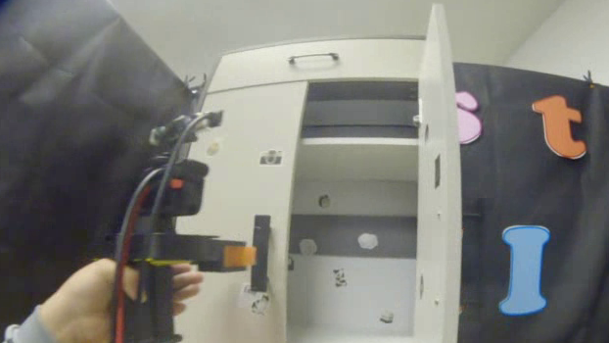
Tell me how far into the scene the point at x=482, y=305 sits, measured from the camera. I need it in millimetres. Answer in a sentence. That's 713 mm.
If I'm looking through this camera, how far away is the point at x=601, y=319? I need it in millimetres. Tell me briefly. Looks like 542 mm.
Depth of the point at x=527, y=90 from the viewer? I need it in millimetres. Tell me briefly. Approximately 915 mm.
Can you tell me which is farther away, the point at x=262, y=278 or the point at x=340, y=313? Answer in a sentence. The point at x=340, y=313 is the farther one.
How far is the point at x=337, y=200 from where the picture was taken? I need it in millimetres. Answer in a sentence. The camera is 863 mm from the point at x=337, y=200.
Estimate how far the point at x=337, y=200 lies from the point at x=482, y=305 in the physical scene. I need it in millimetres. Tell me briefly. Estimated: 549 mm.
